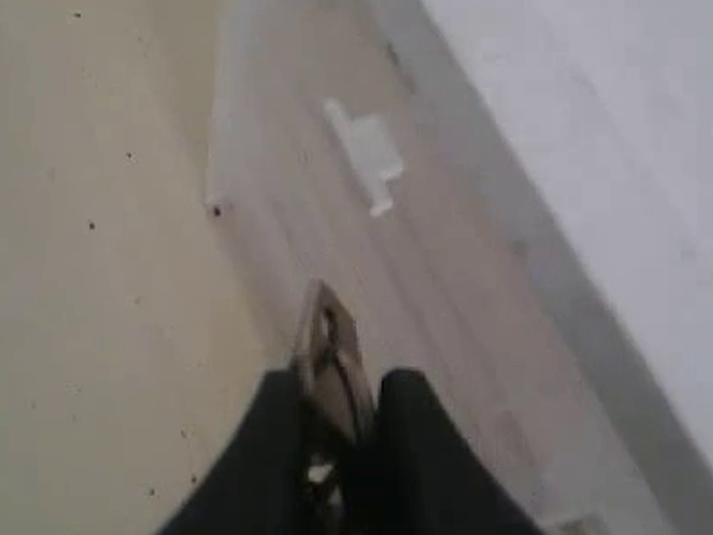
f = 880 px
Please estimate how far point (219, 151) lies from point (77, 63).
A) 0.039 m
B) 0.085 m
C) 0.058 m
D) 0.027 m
B) 0.085 m

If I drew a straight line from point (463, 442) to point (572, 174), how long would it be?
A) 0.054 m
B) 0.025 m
A) 0.054 m

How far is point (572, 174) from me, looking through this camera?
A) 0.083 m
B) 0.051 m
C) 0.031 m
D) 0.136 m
D) 0.136 m

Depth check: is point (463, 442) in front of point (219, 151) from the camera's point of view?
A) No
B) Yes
B) Yes

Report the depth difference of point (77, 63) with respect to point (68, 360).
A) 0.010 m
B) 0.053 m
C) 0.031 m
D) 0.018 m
B) 0.053 m

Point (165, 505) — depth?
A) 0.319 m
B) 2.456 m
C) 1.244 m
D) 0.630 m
A) 0.319 m

